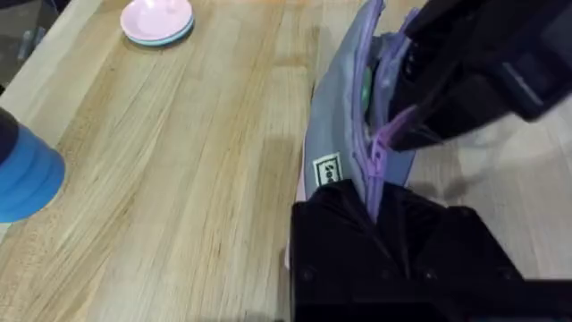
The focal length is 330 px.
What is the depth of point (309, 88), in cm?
33.0
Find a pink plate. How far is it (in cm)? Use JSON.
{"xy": [157, 21], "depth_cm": 37.3}
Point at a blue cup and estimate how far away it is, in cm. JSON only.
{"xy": [27, 170], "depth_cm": 24.8}
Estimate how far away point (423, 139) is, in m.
0.158
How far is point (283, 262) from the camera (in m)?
0.246
